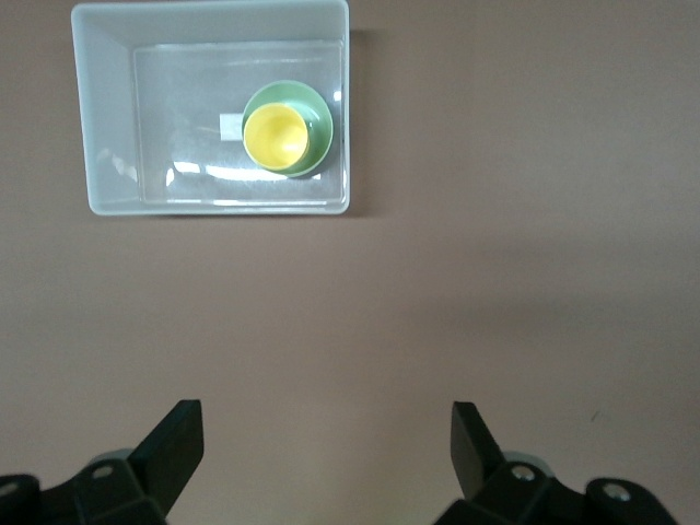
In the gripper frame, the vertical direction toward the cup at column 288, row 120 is up.
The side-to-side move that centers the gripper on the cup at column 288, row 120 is 7.0 cm to the left.
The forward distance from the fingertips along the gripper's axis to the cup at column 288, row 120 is 37.0 cm.
